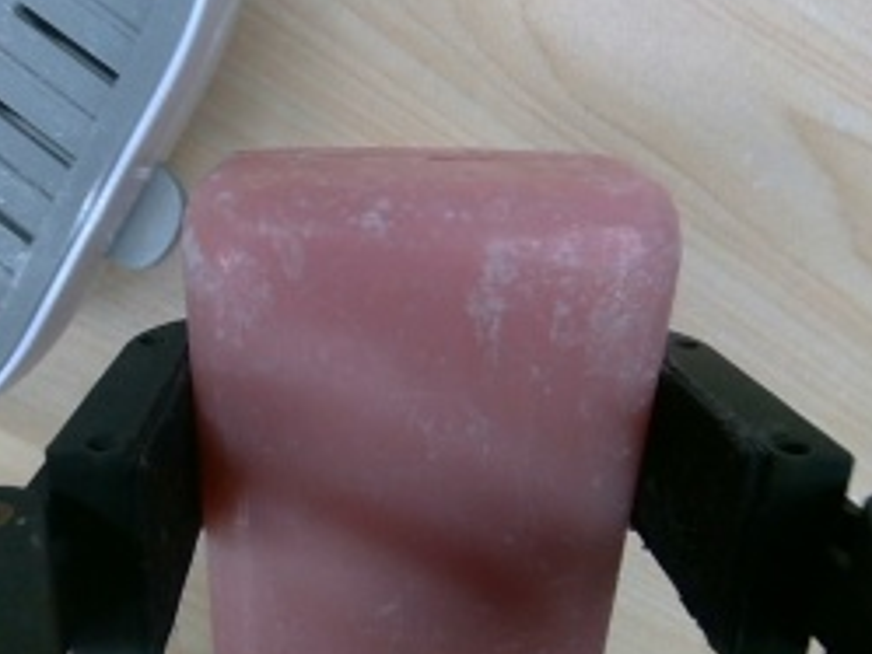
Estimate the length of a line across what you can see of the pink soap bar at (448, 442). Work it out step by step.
Real size ≈ 4.8 cm
Endpoints: (204, 442), (642, 442)
Size in the image = 642 − 204 = 438 px
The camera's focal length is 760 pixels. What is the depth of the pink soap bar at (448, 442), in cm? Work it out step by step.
Depth = focal length × real size / size in the image = 760 × 4.8 / 438 = 8.3 cm
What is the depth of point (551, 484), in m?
0.083
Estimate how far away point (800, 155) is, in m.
0.167
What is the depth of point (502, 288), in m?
0.076
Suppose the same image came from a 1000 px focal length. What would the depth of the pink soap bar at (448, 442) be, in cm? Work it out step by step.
Depth = focal length × real size / size in the image = 1000 × 4.8 / 438 = 11.0 cm
